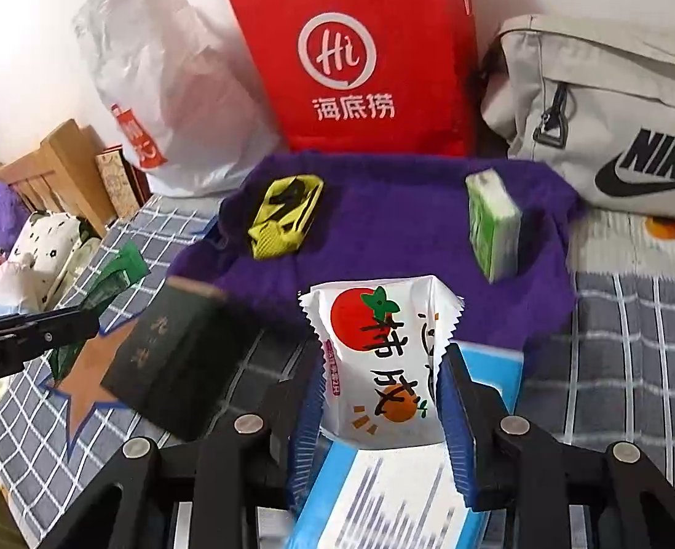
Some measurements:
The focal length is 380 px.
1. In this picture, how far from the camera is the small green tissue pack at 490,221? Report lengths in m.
Around 0.25 m
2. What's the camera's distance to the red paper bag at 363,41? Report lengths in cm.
Around 31 cm
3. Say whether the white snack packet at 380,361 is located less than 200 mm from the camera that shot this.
Yes
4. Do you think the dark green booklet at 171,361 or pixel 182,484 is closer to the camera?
Pixel 182,484
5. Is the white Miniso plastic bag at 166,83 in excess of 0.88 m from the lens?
No
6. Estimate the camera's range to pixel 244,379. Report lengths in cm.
Around 30 cm
